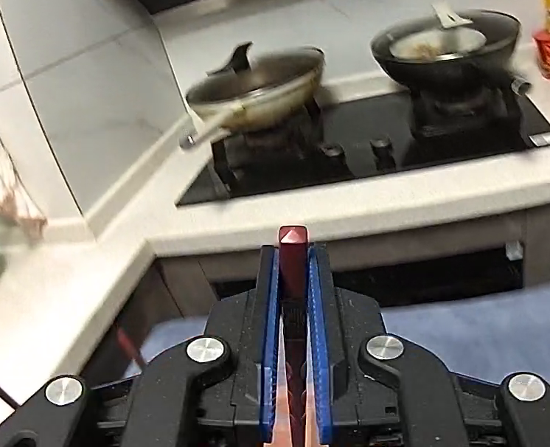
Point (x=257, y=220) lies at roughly 78.9 cm from the camera.
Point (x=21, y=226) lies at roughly 89.4 cm from the camera.
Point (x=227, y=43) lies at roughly 119.3 cm from the camera.
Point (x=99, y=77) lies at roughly 95.1 cm from the camera.
